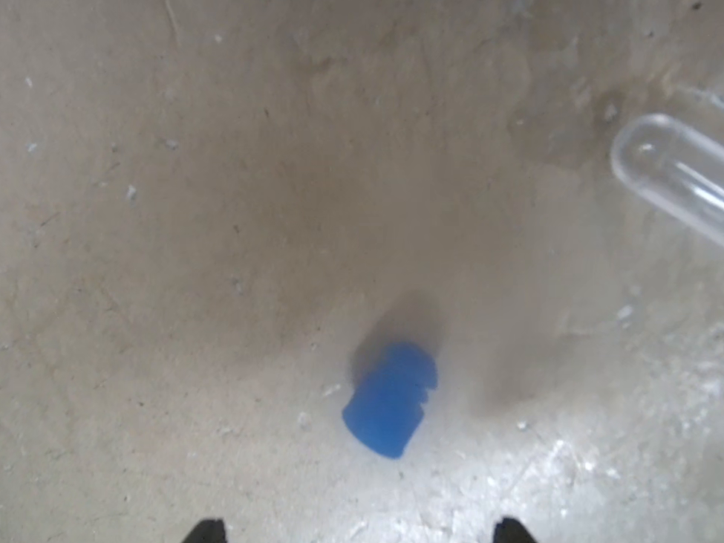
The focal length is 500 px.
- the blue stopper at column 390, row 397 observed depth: 0.11 m
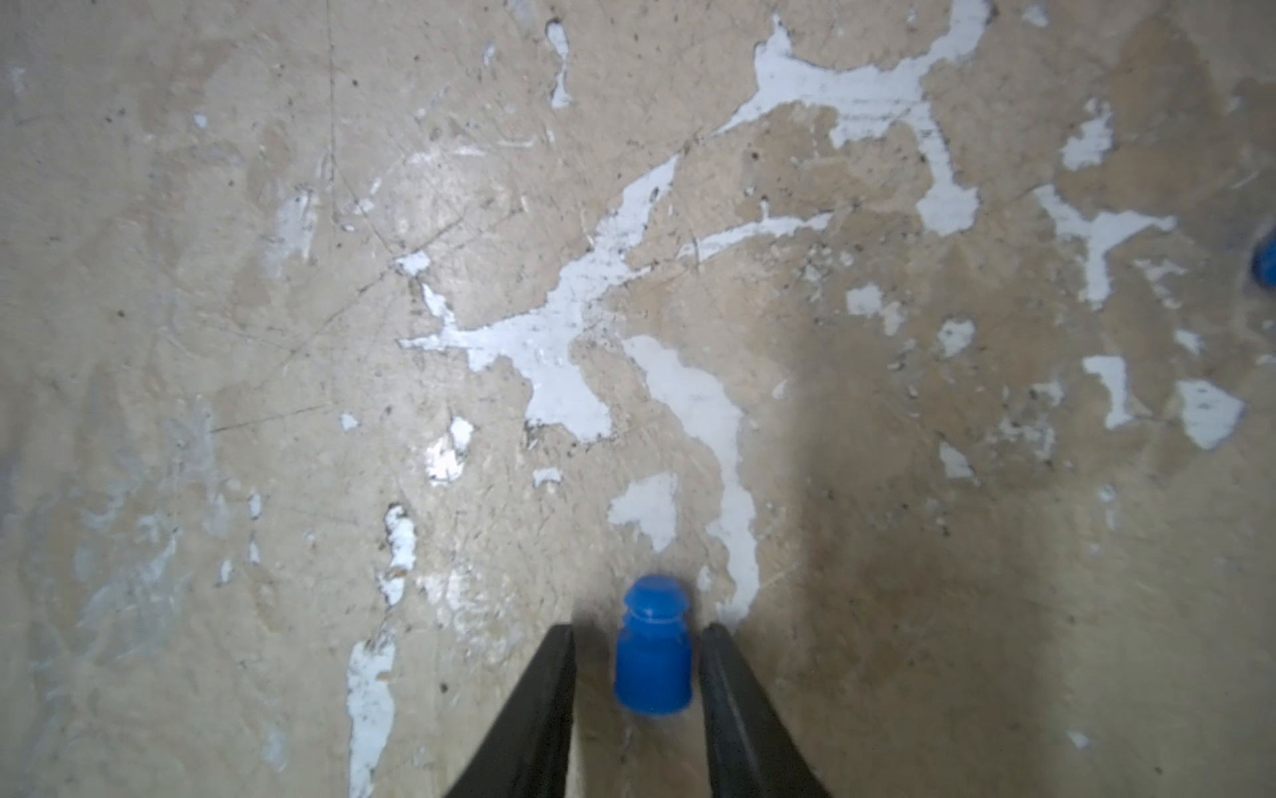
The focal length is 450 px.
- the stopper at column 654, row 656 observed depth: 0.09 m
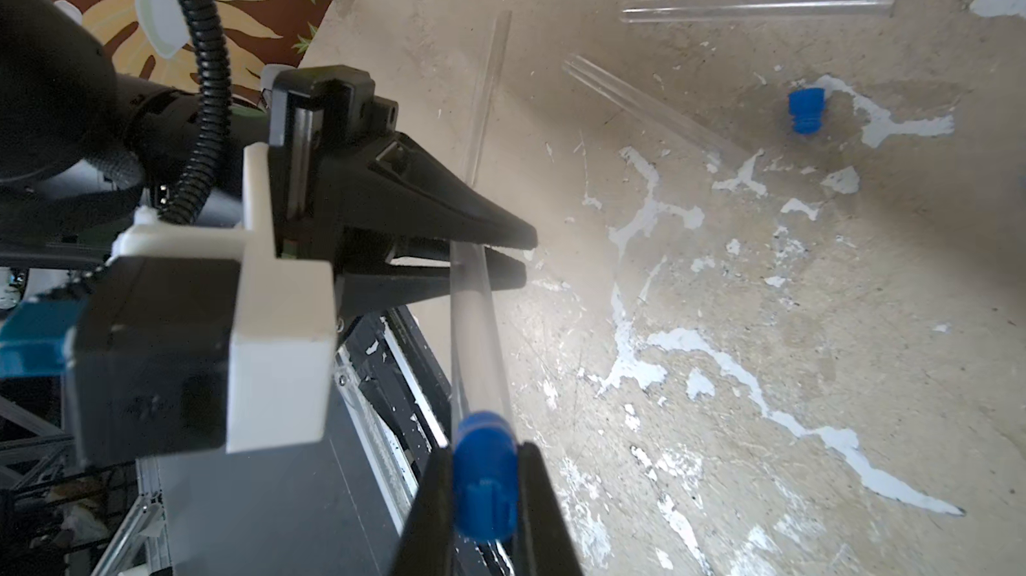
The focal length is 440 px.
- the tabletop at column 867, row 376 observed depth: 0.21 m
